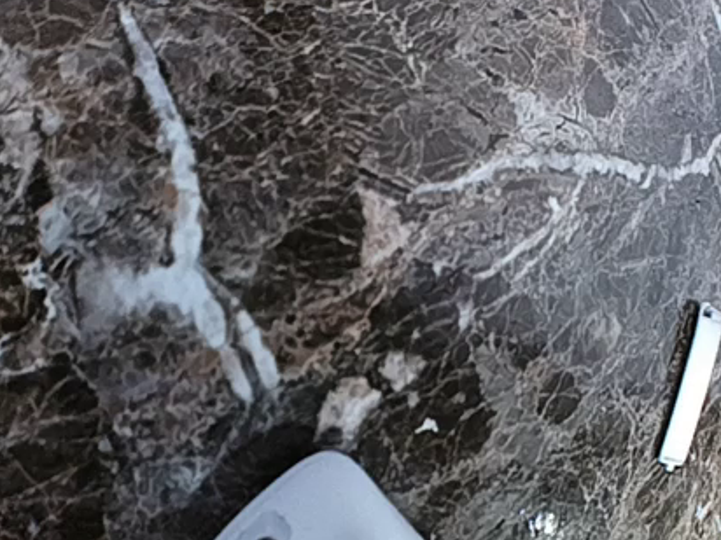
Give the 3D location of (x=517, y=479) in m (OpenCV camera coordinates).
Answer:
(0.042, 0.054, 0.148)

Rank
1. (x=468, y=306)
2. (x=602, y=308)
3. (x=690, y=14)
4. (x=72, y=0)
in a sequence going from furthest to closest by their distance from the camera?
(x=690, y=14)
(x=602, y=308)
(x=468, y=306)
(x=72, y=0)

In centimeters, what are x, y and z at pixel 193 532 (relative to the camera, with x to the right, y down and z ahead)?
(-2.9, 4.7, 9.8)

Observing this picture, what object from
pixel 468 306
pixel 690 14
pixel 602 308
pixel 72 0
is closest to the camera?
pixel 72 0

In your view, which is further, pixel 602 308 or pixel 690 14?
pixel 690 14

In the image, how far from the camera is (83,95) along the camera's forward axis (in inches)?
3.25

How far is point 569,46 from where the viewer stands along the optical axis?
0.147 meters

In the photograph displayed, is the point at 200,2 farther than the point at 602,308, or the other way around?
the point at 602,308

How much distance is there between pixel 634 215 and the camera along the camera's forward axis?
0.169m

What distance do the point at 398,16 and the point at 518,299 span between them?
0.070 metres

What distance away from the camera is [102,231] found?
0.282 ft

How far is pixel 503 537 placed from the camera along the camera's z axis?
0.148 metres

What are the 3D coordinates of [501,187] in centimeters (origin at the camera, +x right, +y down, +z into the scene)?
(3.2, -1.9, 13.4)

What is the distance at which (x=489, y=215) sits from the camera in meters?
0.132

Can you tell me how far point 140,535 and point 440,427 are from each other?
68mm

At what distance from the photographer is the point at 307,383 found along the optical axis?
109mm

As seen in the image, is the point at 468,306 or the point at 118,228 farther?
the point at 468,306

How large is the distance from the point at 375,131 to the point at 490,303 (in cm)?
4.8

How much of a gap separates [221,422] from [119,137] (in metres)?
0.051

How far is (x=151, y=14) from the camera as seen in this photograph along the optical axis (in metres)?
0.087

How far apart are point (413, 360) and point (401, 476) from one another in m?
0.026

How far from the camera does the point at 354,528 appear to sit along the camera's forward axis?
0.319 feet

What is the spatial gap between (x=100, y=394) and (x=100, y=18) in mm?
60
